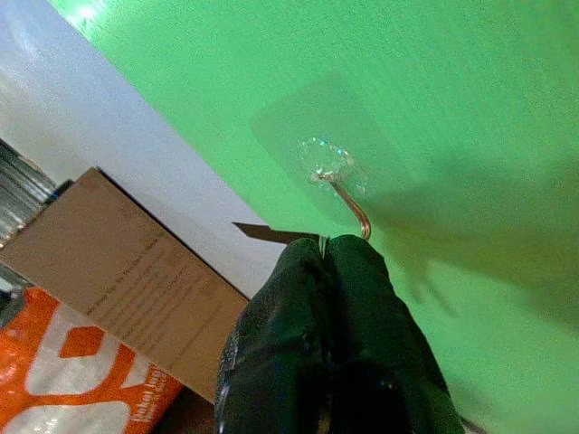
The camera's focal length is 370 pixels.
(1) Distance of the surface at (430, 61) from the lens?
Solution: around 6.5cm
(2) As seen in the photo, which lies farther from the camera: the hook at (348, 203) or the surface at (439, 191)?
Solution: the hook at (348, 203)
(3) distance from camera to the surface at (30, 356)?
Solution: around 57.6cm
